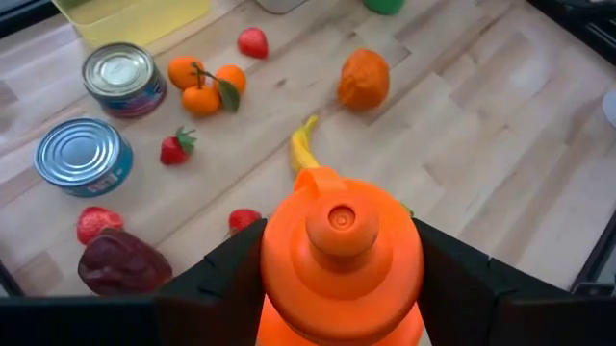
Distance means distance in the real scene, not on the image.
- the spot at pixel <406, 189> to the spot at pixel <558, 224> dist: 21.2cm.
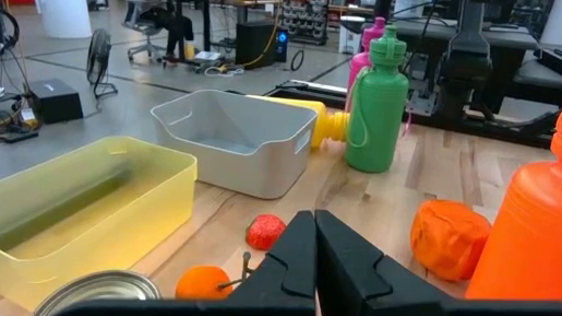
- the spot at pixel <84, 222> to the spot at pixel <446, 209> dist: 35.8cm.
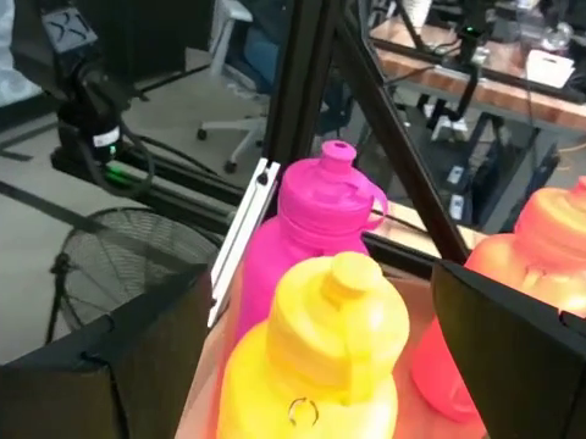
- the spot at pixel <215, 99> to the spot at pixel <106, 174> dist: 255.9cm.
